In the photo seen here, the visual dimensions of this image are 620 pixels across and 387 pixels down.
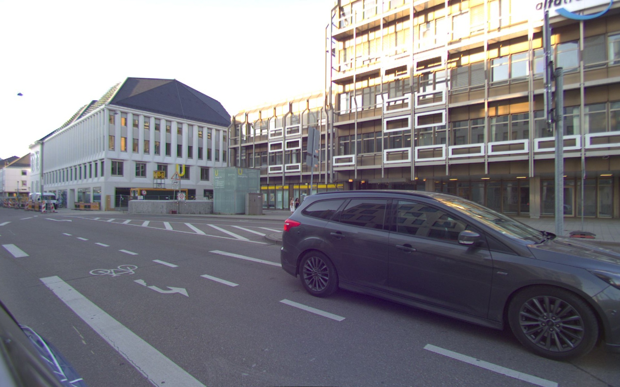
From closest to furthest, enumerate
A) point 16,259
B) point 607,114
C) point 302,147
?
point 16,259, point 607,114, point 302,147

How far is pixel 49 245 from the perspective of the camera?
926 cm

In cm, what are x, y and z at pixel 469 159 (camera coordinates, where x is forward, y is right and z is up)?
(2333, 1190, 232)

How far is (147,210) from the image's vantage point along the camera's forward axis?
1153 inches

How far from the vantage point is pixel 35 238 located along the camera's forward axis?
426 inches

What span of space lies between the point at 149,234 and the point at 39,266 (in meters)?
5.20

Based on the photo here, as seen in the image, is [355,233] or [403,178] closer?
[355,233]

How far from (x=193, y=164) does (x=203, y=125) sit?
21.1 ft

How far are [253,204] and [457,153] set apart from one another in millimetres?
16670

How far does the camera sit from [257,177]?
3606 cm

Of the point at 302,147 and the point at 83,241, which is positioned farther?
the point at 302,147

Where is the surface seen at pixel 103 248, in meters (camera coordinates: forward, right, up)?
(8.68, -5.43, -1.47)

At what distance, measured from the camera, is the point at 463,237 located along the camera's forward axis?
10.7 feet

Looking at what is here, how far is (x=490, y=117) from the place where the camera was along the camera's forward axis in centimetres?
2270

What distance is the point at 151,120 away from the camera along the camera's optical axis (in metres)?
45.2

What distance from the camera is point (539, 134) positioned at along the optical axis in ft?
76.8

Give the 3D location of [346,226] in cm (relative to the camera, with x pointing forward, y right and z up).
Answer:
(425, 54, -44)

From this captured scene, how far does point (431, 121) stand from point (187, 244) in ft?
71.1

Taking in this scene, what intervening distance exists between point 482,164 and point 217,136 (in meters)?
41.4

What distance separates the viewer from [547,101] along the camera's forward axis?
7.15 metres

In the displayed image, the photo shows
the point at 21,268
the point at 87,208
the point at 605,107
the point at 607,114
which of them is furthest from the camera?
the point at 87,208

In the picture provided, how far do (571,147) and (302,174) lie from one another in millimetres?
22404

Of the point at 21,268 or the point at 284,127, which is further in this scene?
the point at 284,127
